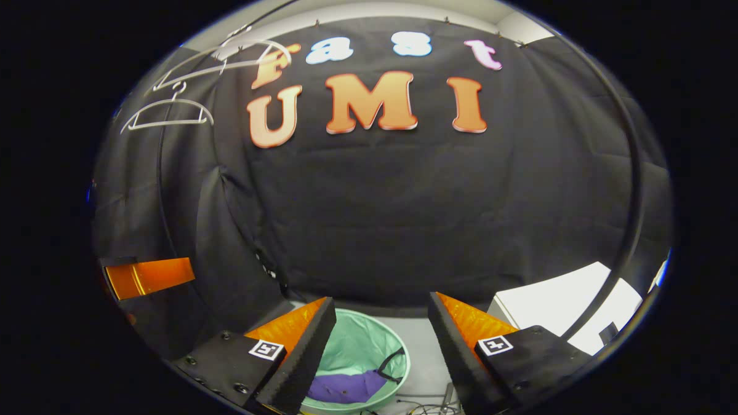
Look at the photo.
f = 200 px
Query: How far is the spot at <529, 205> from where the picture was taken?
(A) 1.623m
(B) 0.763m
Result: B
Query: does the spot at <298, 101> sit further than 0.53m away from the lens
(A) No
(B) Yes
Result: B
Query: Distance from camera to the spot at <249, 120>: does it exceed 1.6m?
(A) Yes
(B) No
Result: B
